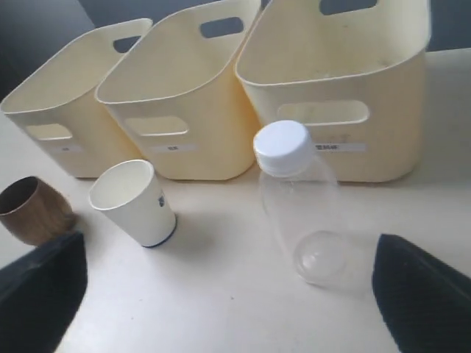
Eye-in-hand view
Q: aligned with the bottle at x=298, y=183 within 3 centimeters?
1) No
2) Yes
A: 1
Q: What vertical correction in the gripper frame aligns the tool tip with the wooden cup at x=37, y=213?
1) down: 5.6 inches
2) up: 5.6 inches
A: 1
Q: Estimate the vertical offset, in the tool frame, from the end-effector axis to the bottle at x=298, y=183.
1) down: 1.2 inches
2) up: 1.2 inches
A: 1
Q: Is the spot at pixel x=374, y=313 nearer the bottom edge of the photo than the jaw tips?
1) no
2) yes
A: 2
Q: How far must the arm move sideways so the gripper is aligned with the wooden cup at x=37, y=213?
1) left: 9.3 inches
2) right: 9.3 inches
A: 1
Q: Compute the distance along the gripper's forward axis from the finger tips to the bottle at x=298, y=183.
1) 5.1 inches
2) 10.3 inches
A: 1
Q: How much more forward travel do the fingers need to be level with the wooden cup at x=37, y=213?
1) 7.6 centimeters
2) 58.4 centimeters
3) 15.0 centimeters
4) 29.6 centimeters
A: 4
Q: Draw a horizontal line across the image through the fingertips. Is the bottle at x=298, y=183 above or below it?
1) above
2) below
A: 1
